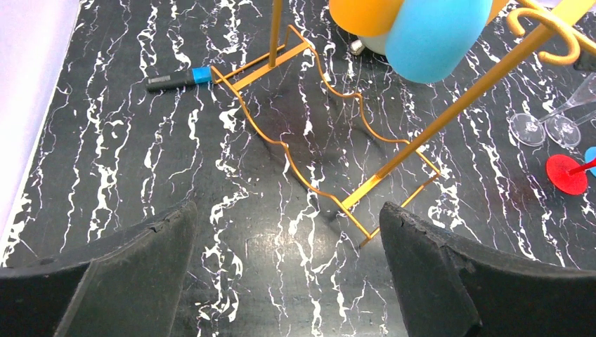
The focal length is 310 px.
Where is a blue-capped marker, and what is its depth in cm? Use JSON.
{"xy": [195, 76], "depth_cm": 47.4}
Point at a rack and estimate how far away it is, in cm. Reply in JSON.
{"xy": [557, 20], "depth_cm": 14.3}
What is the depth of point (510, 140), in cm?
53.5
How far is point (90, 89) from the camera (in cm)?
45.8
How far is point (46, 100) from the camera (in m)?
0.441
